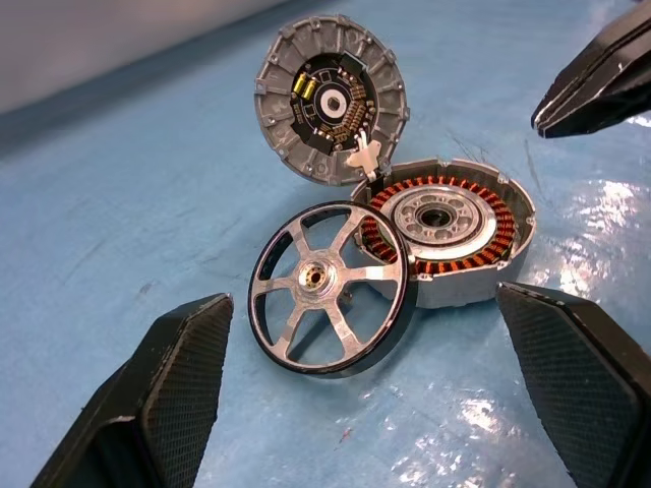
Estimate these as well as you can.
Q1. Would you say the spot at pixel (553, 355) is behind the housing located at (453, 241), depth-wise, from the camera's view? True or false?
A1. False

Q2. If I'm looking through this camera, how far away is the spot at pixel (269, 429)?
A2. About 172 mm

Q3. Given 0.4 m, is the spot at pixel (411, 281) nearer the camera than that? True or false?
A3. True

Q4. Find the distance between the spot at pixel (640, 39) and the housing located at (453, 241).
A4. About 101 mm

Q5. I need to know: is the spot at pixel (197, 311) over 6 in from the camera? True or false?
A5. False

